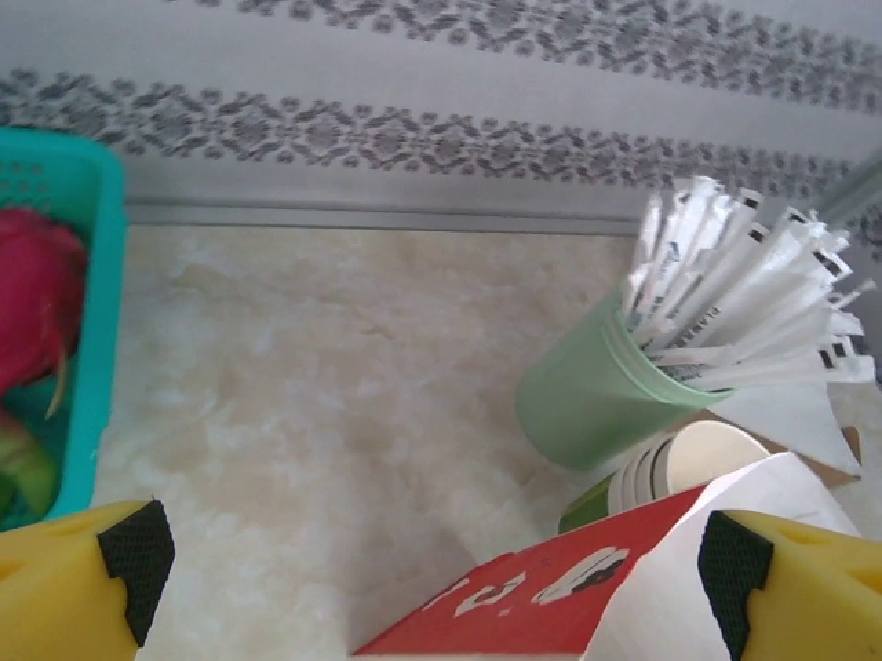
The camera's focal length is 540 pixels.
A puck slides from the pale green cup horizontally toward the left border of the image. Will it go over the image's central vertical line?
yes
If this image is rotated 90 degrees counterclockwise, would the pale green cup end up below or above the gripper?
above
